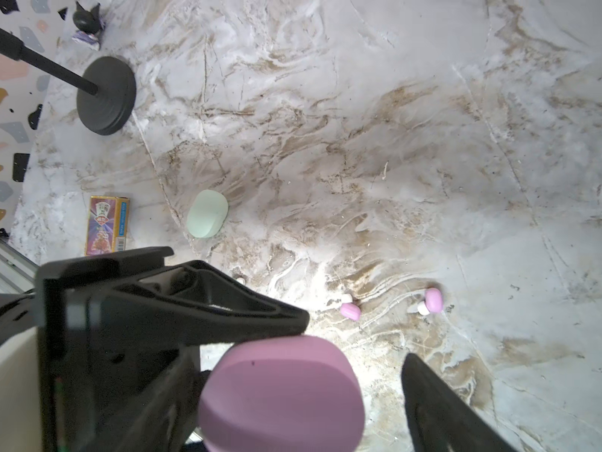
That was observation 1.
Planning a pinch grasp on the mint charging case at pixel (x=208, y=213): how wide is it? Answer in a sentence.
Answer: The estimated width of the mint charging case at pixel (x=208, y=213) is 4.6 cm.
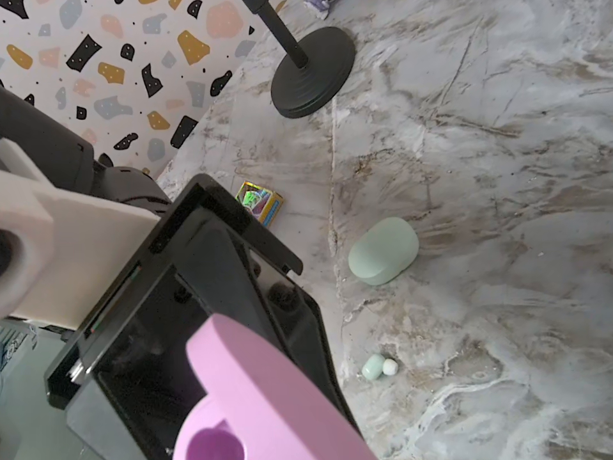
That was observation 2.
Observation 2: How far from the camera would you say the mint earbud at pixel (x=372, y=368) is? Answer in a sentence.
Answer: Relative to the camera, the mint earbud at pixel (x=372, y=368) sits at a depth of 34.1 cm.
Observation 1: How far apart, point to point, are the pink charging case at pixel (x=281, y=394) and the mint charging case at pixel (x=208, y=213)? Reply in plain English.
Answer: Straight-line distance, the pink charging case at pixel (x=281, y=394) to the mint charging case at pixel (x=208, y=213): 25.9 cm.
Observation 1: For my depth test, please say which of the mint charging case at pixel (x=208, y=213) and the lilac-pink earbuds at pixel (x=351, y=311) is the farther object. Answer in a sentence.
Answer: Of the mint charging case at pixel (x=208, y=213) and the lilac-pink earbuds at pixel (x=351, y=311), the more distant from the viewpoint is the mint charging case.
